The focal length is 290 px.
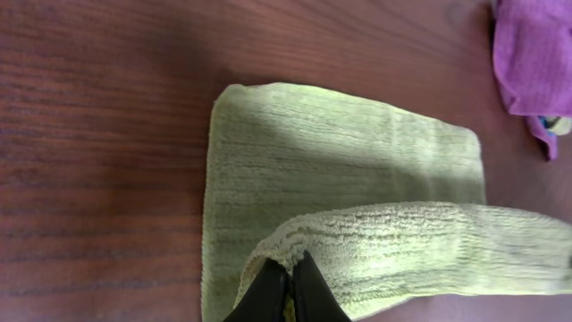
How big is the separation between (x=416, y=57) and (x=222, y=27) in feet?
0.696

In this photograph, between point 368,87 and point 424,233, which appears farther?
point 368,87

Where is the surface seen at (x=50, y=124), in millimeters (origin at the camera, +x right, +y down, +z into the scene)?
(-113, -17, 136)

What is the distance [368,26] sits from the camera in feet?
0.892

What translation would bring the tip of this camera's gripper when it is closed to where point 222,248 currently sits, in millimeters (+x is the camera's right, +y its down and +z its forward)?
(-36, 15, 68)

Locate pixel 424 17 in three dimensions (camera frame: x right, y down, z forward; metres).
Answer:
(0.156, -0.165, 0.329)

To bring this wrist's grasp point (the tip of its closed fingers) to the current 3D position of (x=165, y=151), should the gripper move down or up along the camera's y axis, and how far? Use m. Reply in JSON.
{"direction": "up", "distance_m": 0.039}

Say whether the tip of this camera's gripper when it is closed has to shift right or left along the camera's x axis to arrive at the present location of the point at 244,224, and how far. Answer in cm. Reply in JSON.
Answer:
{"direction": "left", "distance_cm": 2.5}

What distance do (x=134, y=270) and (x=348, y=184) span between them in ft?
0.481

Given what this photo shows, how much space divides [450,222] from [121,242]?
0.642 ft

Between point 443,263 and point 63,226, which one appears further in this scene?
point 443,263

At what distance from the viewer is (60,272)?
0.421 ft

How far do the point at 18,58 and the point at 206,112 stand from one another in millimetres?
89

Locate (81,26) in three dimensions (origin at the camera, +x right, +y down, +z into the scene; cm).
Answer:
(-10.8, -7.1, 15.0)

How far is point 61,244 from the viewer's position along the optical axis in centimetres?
13.0

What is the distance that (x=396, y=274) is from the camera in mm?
179

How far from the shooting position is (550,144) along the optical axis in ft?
1.373

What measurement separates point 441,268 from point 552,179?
0.378 metres

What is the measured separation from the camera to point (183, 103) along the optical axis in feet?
0.558

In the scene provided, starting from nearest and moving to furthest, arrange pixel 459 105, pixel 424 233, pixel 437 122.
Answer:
pixel 424 233 < pixel 437 122 < pixel 459 105

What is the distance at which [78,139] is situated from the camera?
0.141 metres

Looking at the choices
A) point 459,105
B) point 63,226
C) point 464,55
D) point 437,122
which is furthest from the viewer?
point 464,55

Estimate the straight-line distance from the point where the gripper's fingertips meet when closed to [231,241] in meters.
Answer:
0.078

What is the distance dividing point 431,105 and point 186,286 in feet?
0.919

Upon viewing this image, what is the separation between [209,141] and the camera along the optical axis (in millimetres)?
174

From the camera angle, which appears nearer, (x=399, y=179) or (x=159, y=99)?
(x=159, y=99)

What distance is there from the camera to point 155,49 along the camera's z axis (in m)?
0.168
